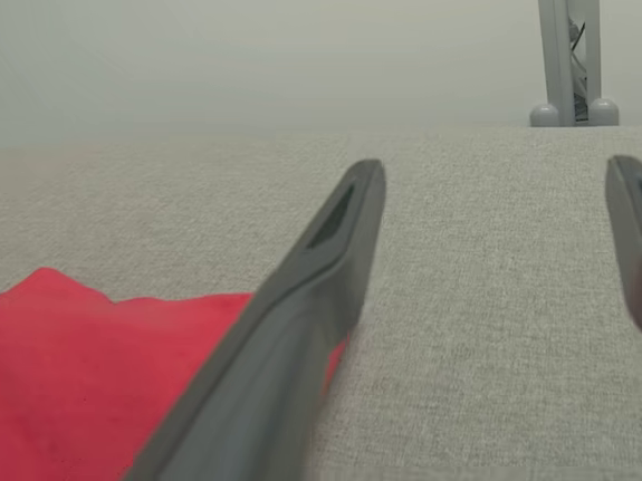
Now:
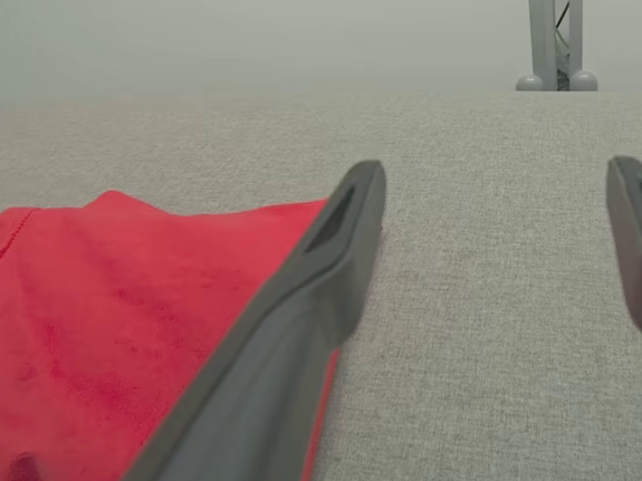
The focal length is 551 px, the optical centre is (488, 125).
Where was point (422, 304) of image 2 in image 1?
[404, 429]
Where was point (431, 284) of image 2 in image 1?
[417, 398]
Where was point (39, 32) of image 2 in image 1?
[27, 72]
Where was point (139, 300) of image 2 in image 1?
[34, 434]
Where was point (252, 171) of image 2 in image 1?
[216, 236]
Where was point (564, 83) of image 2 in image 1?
[582, 109]
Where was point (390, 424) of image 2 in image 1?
out of view
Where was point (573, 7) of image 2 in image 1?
[589, 28]
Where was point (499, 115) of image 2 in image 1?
[506, 160]
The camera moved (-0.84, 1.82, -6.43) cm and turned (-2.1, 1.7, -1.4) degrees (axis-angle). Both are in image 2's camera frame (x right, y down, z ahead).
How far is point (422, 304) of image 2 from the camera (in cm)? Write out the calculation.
In image 1: (404, 429)
Lens distortion: small
Without the rotation = (404, 429) rotated by (2.1, -1.7, 1.4) degrees = (382, 402)
Shift in y = 402 − 304 = 98 px
Pixels from centre = 402 − 125 = 277 px
Depth = (focal length × move down − pixels from centre × move ahead) ÷ shift = (551 × 1.82 − 277 × (-6.43)) ÷ 98 = (1002.82 − (-1781.11)) ÷ 98 = 2783.93 ÷ 98 = 28.4 cm
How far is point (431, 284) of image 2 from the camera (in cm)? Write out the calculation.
In image 1: (417, 398)
Lens distortion: small
Without the rotation = (417, 398) rotated by (2.1, -1.7, 1.4) degrees = (395, 372)
Shift in y = 372 − 284 = 88 px
Pixels from centre = 372 − 125 = 247 px
Depth = (focal length × move down − pixels from centre × move ahead) ÷ shift = (551 × 1.82 − 247 × (-6.43)) ÷ 88 = (1002.82 − (-1588.21)) ÷ 88 = 2591.03 ÷ 88 = 29.4 cm
